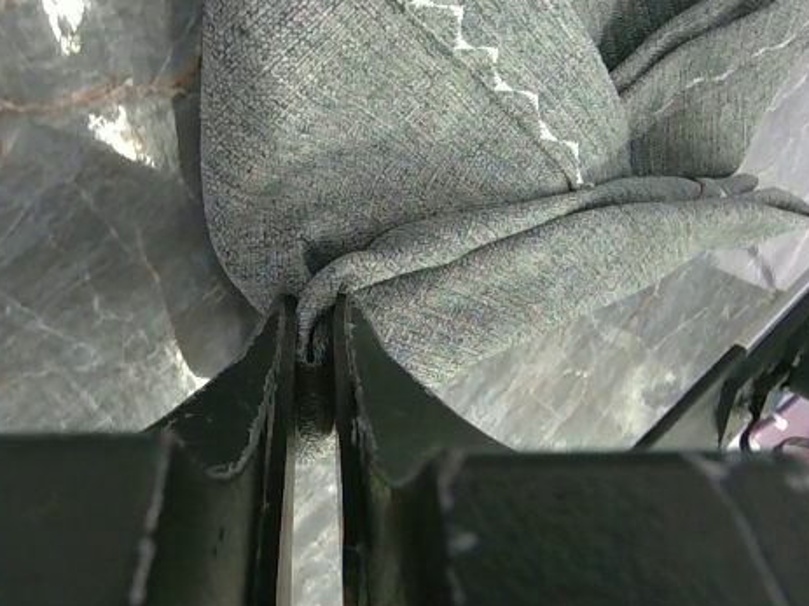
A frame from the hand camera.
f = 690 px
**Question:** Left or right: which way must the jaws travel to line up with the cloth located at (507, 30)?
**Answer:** From what I can see, right.

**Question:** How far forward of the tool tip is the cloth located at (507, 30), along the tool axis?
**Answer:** 5.9 cm in the pointing direction.

